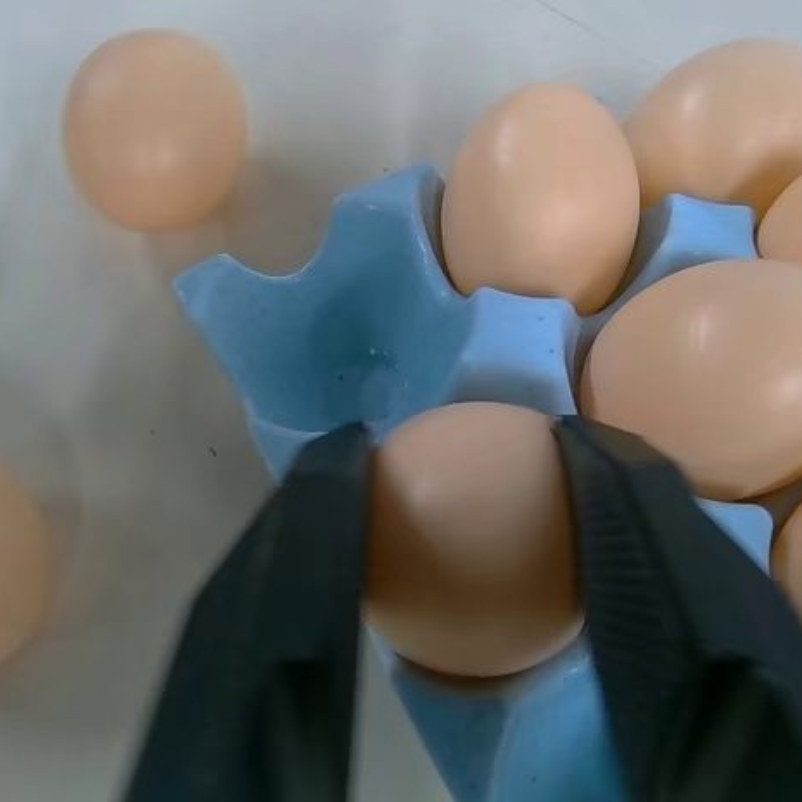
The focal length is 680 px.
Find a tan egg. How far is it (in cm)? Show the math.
Pixel: (540, 201)
Edge pixels: (527, 293), (561, 85)
Size in the image = √((561 - 527)² + (293 - 85)²) = 211 px
Physical size ≈ 4.2 cm
Depth = focal length · physical size / size in the image = 680 · 4.2 / 211 = 13.5 cm
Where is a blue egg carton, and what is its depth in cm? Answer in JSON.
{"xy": [367, 336], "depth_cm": 14.8}
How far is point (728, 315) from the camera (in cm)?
10.4
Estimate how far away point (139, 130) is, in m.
0.15
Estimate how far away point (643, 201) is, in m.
0.14
